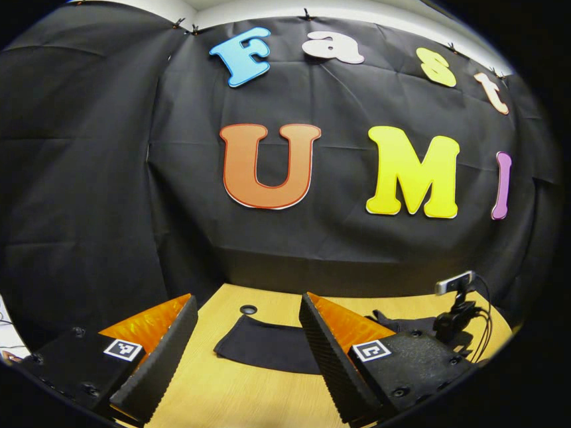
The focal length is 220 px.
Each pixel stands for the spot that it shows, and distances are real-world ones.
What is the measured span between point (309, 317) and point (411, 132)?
690 millimetres

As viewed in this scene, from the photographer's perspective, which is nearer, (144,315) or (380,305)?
(144,315)

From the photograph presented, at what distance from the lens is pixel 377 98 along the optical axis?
556mm

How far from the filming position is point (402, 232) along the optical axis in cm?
58.8

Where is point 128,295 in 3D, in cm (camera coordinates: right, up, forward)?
(-55.1, -34.5, 55.7)

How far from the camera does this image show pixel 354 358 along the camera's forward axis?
6.6 cm

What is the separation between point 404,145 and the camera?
55.7cm

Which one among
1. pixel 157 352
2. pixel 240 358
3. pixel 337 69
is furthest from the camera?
pixel 337 69

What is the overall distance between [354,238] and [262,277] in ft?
1.12

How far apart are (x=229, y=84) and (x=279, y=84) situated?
0.19 meters

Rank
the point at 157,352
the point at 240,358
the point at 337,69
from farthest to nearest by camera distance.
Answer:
the point at 337,69 → the point at 240,358 → the point at 157,352

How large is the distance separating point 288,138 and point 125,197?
581mm

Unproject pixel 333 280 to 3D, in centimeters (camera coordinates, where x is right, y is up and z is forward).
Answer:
(16.4, -24.5, 65.1)

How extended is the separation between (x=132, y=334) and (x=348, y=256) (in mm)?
615

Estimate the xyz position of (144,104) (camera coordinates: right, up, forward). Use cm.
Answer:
(-50.3, 47.1, 55.4)

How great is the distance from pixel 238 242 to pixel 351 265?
36.8 cm

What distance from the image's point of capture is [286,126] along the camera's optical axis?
24.43 inches

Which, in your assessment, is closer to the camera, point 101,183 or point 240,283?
point 101,183

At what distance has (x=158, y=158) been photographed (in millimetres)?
624

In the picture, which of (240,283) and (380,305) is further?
(240,283)

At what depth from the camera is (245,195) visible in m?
0.66

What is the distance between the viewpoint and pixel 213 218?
0.67 metres

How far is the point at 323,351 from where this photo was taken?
3.44 inches
